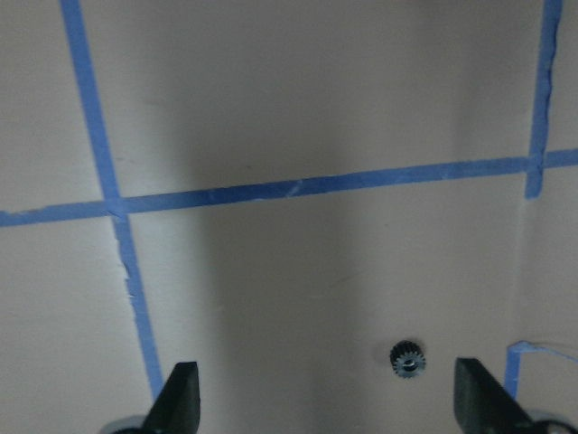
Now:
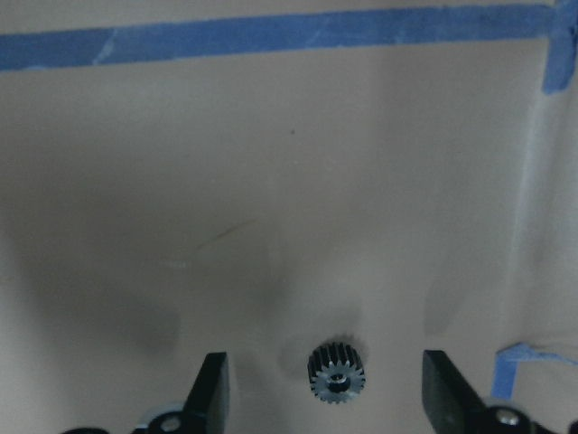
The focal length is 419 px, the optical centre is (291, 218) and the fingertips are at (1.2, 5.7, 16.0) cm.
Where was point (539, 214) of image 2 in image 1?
[527, 263]
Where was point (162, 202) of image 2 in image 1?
[312, 263]
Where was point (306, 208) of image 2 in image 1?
[392, 264]
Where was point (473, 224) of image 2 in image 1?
[488, 270]
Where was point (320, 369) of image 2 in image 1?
[399, 357]
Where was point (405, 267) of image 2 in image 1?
[448, 296]
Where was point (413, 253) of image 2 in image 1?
[453, 288]
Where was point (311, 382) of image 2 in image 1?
[393, 365]
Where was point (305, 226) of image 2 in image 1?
[391, 274]
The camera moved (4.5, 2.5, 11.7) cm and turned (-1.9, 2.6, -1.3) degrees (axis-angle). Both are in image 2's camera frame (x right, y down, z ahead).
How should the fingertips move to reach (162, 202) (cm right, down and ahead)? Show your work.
In image 1: (312, 263)
Lens distortion: small
Without the rotation = (312, 263) rotated by (1.9, -2.6, 1.3) degrees = (292, 249)
Shift in x = 292 - 162 = 130 px
Pixels from centre = 292 - 291 = 1 px
Depth = (focal length * move right - pixels from centre * move ahead) / shift = (419 * 4.5 - 1 * 11.7) / 130 = (1885.5 - 11.7) / 130 = 1873.8 / 130 = 14.4 cm
Right of the camera = (x - centre x) * depth / focal length = (162 - 291) * 14.4 / 419 = -4.4 cm
Down from the camera = (y - centre y) * depth / focal length = (202 - 218) * 14.4 / 419 = -0.5 cm
From the fingertips = (right, down, depth) - fingertips = (-4.4, -0.5, 14.4) - (1.2, 5.7, 16.0) = (-5.6, -6.2, -1.6) cm
Between the fingers? no
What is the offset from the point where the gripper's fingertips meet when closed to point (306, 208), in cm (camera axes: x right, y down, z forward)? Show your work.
In image 1: (392, 264)
Lens distortion: small
Without the rotation = (392, 264) rotated by (1.9, -2.6, 1.3) degrees = (371, 252)
Shift in x = 371 - 306 = 65 px
Pixels from centre = 371 - 291 = 80 px
Depth = (focal length * move right - pixels from centre * move ahead) / shift = (419 * 4.5 - 80 * 11.7) / 65 = (1885.5 - 936) / 65 = 949.5 / 65 = 14.6 cm
Right of the camera = (x - centre x) * depth / focal length = (306 - 291) * 14.6 / 419 = 0.5 cm
Down from the camera = (y - centre y) * depth / focal length = (208 - 218) * 14.6 / 419 = -0.3 cm
From the fingertips = (right, down, depth) - fingertips = (0.5, -0.3, 14.6) - (1.2, 5.7, 16.0) = (-0.7, -6.0, -1.4) cm
Between the fingers? no
